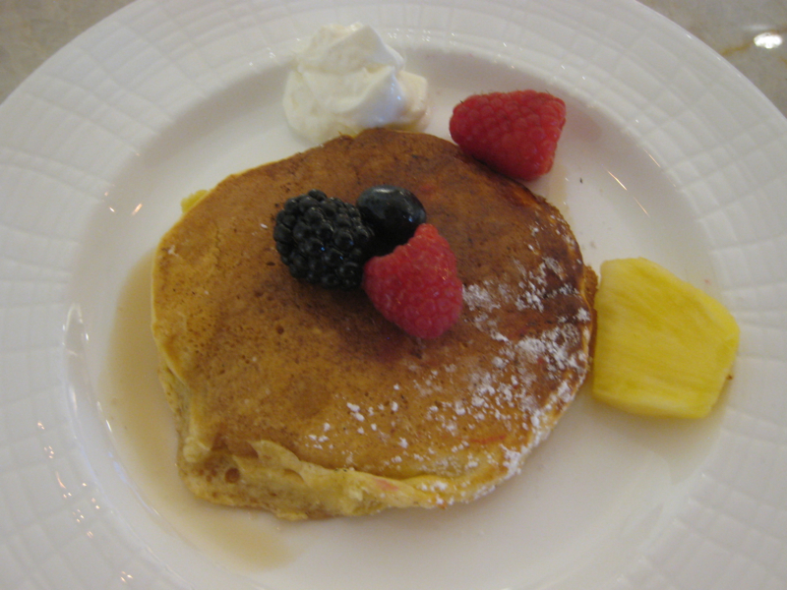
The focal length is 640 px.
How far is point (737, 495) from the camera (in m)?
0.14
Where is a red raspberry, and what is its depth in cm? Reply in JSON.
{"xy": [511, 131], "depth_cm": 16.4}
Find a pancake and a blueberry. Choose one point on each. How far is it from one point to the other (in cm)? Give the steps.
Pancake: pixel (349, 366), depth ≈ 13.9 cm
Blueberry: pixel (391, 215), depth ≈ 13.9 cm
Difference across the image ≈ 3.4 cm
Depth difference = 13.9 − 13.9 = 0.0 cm
Straight-line distance = √(difference across the image² + depth difference²) = √(3.4² + 0.0²) = 3.4 cm
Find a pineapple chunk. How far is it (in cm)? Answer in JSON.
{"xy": [659, 342], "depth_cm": 14.5}
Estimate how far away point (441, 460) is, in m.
0.13
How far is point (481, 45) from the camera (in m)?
0.19
